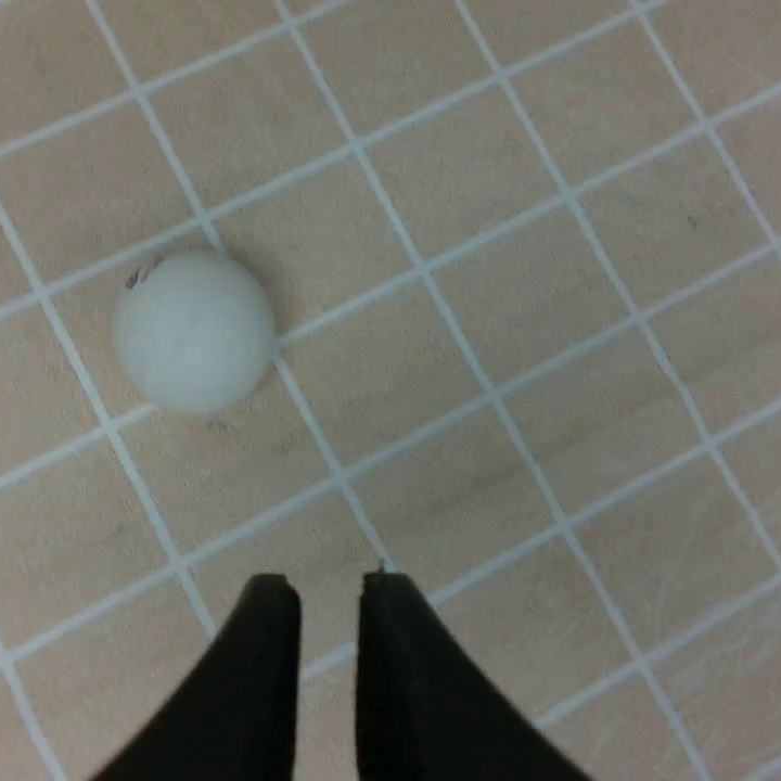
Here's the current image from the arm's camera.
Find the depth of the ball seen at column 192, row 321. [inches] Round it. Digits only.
9

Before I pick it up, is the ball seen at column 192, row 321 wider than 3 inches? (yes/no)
no

